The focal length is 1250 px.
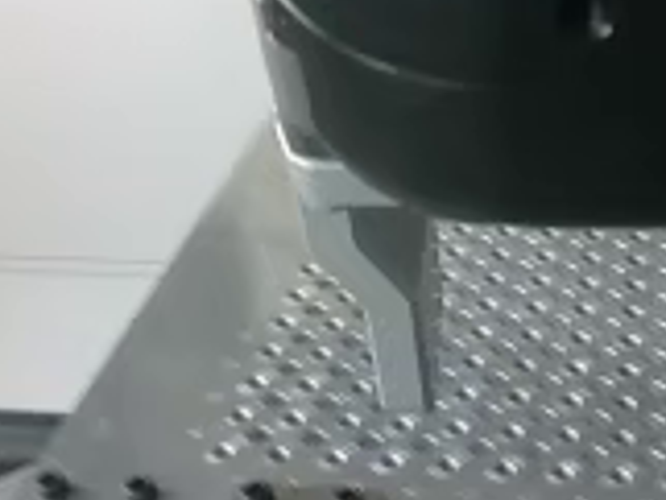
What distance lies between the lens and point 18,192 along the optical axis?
183.9 cm

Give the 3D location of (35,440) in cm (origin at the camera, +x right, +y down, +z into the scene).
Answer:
(-11.4, 7.5, 51.8)

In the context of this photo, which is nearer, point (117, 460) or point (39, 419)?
point (117, 460)

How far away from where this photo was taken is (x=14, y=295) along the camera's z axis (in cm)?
185.9

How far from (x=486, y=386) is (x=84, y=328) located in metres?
1.352

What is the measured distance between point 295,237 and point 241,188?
0.181 feet

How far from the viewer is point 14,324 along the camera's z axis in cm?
178.9

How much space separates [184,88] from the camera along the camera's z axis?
5.520 ft

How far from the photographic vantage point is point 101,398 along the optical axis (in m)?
0.488

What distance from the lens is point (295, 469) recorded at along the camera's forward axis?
44.0 cm

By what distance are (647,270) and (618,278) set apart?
0.014 metres

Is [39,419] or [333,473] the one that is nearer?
[333,473]

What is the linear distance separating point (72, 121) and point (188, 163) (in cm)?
15.6

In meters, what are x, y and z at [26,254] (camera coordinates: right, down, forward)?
(-0.424, 0.009, 1.892)

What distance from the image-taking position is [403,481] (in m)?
0.427

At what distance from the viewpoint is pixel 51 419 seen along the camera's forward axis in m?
0.525

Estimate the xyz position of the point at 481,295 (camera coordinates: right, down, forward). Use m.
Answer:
(0.061, 0.019, 0.521)

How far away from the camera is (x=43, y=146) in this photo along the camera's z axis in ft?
5.868

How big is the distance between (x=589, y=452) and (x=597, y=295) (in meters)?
0.100

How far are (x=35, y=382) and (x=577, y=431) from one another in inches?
51.81
